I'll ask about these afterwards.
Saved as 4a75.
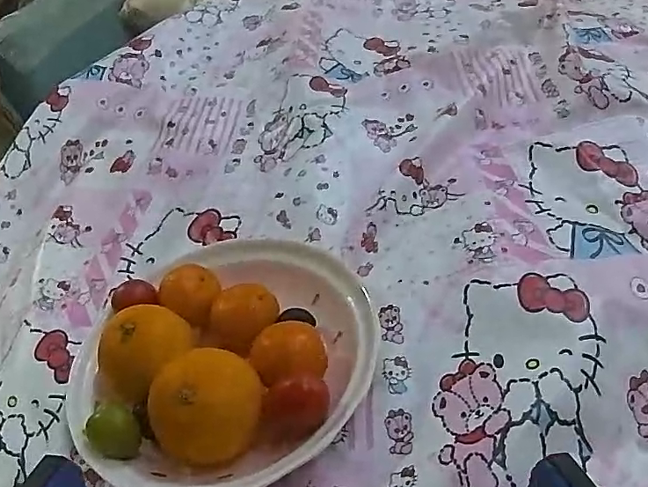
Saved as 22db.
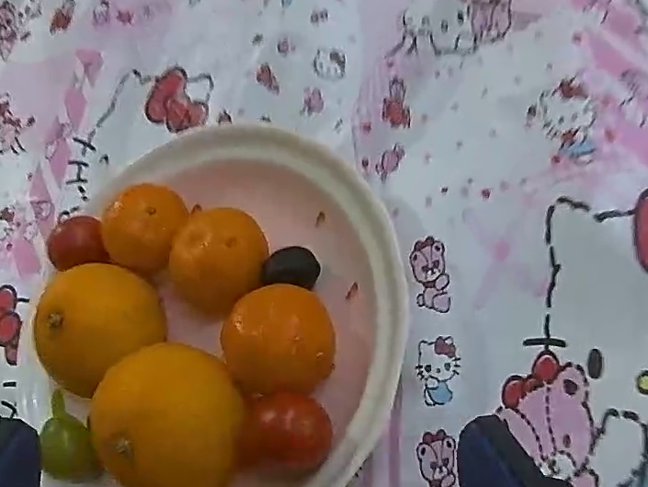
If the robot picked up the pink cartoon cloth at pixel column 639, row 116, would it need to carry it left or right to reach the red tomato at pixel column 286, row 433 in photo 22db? left
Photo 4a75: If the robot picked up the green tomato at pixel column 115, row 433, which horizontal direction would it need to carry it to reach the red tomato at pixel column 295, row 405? right
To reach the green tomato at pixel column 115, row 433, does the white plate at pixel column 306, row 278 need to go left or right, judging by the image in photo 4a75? left
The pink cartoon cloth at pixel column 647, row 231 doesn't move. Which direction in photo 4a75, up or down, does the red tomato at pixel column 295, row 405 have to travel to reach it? up
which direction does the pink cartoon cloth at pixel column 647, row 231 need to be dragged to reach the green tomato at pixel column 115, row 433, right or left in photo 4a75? left
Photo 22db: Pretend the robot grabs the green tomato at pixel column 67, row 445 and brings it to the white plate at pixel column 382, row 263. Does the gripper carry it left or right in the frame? right
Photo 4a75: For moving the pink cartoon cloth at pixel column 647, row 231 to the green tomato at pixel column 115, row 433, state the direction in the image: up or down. down
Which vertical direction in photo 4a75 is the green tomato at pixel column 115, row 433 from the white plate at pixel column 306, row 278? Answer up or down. down
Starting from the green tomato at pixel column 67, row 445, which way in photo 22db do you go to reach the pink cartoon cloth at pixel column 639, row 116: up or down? up
